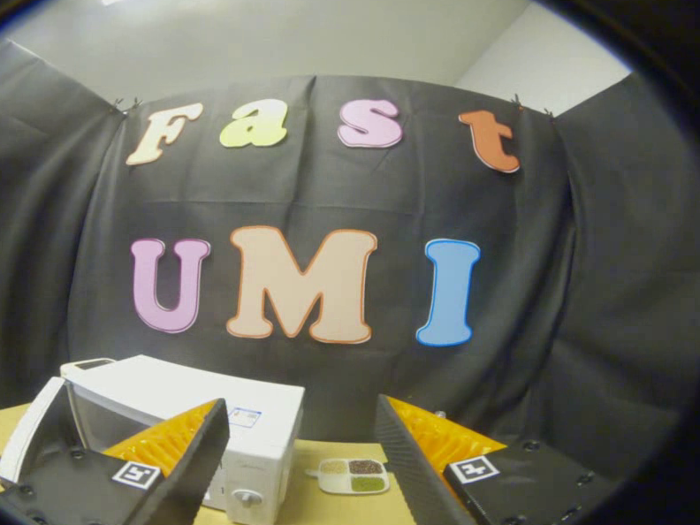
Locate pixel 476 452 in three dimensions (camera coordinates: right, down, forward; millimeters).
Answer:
(55, 82, 80)

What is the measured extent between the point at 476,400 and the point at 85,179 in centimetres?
154.8

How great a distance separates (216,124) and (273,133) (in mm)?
218

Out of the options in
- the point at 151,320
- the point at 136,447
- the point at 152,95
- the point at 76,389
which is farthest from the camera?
the point at 152,95

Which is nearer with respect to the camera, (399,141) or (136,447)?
(136,447)

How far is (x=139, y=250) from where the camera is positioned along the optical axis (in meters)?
0.66

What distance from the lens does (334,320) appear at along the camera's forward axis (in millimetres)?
667

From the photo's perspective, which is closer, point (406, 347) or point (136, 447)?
point (136, 447)

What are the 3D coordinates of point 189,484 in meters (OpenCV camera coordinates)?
(-0.052, 0.090, 0.058)

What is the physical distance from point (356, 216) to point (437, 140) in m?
0.37

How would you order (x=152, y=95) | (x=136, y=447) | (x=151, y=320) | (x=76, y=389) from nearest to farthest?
(x=136, y=447) < (x=76, y=389) < (x=151, y=320) < (x=152, y=95)

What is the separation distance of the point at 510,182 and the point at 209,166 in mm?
888

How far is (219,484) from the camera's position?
0.24 m

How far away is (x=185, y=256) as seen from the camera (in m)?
0.68

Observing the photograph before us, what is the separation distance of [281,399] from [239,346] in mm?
263

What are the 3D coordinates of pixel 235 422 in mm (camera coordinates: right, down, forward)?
(-153, 257, 319)

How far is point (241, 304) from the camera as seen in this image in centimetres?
67.0

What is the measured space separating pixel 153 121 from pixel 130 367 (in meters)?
1.01

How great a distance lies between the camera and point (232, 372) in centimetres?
64.3

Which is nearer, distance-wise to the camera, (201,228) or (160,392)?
(160,392)

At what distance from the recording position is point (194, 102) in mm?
792

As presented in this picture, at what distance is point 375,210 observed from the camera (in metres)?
0.70

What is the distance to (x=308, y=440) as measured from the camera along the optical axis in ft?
2.04
